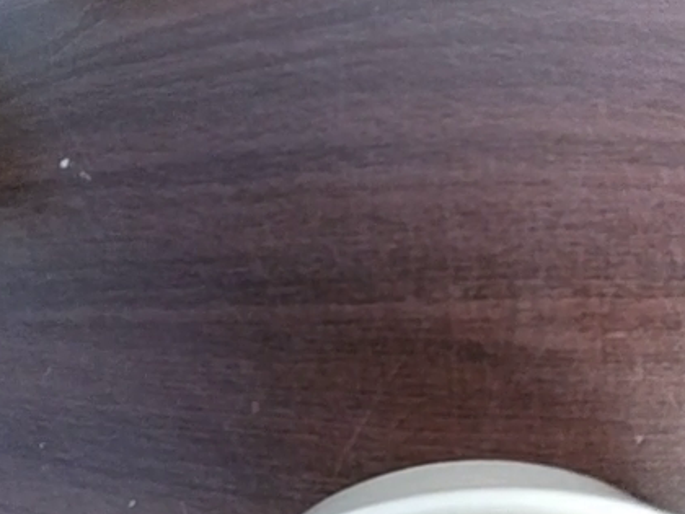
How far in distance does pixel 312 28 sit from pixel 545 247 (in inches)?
3.17

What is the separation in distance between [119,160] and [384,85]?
7.1 centimetres

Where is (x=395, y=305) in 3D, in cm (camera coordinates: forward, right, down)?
(11.5, 1.1, 1.0)

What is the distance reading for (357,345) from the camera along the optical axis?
11.4 centimetres

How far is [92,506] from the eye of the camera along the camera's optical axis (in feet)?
0.386

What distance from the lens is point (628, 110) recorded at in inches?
4.53

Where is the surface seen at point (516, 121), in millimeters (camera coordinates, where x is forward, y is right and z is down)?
(119, 39, -32)

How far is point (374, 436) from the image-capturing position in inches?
4.31

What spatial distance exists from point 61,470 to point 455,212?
4.57 inches

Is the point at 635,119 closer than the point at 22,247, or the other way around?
the point at 635,119

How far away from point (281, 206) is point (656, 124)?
0.091 m

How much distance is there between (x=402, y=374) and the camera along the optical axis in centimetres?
11.1

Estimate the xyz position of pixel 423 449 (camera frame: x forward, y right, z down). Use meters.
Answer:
(0.107, 0.016, 0.040)

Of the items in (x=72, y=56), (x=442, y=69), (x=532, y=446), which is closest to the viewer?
(x=532, y=446)

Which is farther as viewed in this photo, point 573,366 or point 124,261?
point 124,261

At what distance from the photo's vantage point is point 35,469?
123 millimetres

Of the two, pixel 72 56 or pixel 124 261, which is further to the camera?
pixel 72 56

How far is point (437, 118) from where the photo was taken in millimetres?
123

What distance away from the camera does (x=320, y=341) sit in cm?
11.6

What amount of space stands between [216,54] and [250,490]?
10.8 cm

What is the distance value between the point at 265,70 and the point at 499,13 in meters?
0.061

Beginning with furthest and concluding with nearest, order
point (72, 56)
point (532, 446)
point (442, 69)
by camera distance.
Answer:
1. point (72, 56)
2. point (442, 69)
3. point (532, 446)

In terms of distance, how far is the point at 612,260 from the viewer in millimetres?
108
